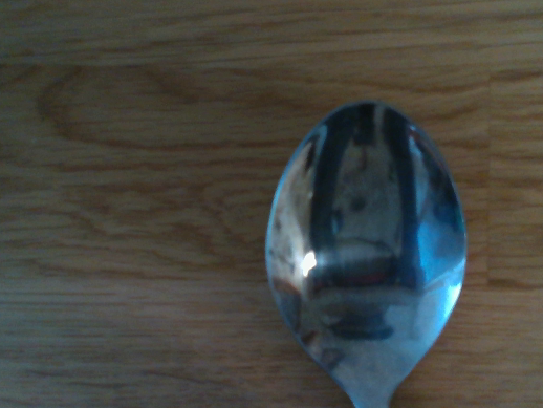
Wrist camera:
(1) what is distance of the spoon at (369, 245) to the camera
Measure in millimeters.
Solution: 121 millimeters
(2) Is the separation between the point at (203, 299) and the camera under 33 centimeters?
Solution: yep
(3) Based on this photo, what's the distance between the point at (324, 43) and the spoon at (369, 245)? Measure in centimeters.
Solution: 5.4 centimeters
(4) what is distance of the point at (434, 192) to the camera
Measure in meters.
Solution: 0.123 meters
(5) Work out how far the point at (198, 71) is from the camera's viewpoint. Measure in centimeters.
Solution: 14.9 centimeters
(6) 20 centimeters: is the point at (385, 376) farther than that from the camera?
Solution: nope
